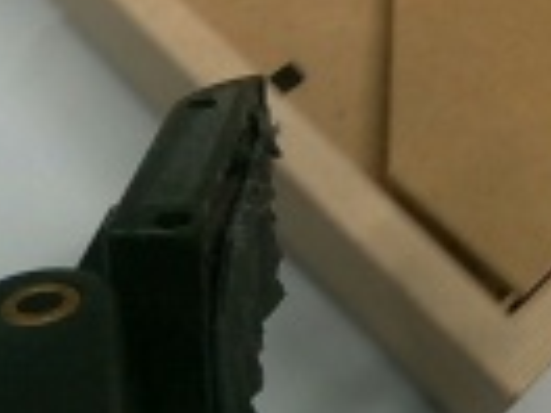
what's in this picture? A blurry close-up of a dark gripper finger with a ragged inner edge, in front of a light wooden frame with brown board panels inside it, on a pale grey surface.
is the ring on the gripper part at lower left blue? No, it's brass or gold coloured.
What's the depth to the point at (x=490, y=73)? 15.5 centimetres.
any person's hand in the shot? No, no hand visible.
